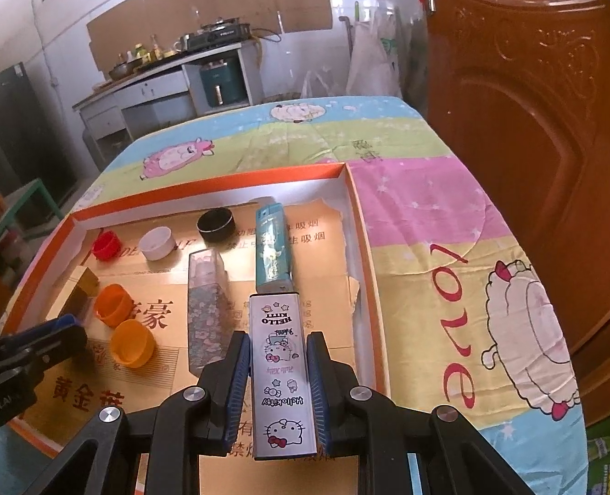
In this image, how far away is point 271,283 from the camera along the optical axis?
0.163 m

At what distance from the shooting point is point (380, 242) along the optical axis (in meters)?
0.198

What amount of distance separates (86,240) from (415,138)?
409 millimetres

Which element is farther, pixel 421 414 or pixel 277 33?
pixel 277 33

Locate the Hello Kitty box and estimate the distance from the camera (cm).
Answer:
(279, 365), 11.2 cm

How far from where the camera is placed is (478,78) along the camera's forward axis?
19.07 inches

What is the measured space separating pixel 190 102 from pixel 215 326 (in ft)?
6.297

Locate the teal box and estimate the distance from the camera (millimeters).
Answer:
[271, 246], 183 millimeters

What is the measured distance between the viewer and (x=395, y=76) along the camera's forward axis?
1085 millimetres

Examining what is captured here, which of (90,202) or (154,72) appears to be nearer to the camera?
(90,202)

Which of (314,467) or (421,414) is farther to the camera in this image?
(314,467)

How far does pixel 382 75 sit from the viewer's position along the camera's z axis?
106.7 centimetres

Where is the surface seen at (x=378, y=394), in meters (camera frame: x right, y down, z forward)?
(0.023, 0.043, 0.074)

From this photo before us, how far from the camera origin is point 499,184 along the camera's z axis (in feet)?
1.694

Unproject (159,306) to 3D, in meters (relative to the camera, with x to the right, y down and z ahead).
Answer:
(-0.098, 0.040, 0.172)

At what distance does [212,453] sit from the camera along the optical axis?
0.192 feet

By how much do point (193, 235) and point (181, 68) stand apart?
58.75 inches

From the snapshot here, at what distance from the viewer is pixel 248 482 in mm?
97

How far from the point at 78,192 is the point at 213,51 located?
6.036ft
